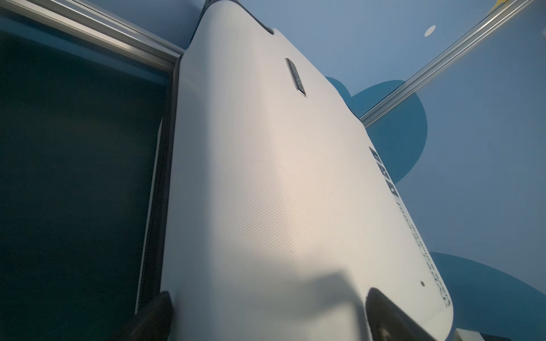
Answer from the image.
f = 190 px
### what is distance of pixel <231, 20> to the camera
Give it in inches. Answer in JSON.
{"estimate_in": 6.8}

### Find the distance between pixel <61, 216> and the camera. Give it in inches. Answer in JSON.
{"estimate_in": 7.7}

### Please tell me the depth of pixel <209, 237> as seen from the camera. Give it in inches. Answer in JSON.
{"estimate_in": 3.4}

### Would you say pixel <404, 283> is behind pixel <484, 162>, depth-wise, from the camera's view? Answer in JSON.
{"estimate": false}

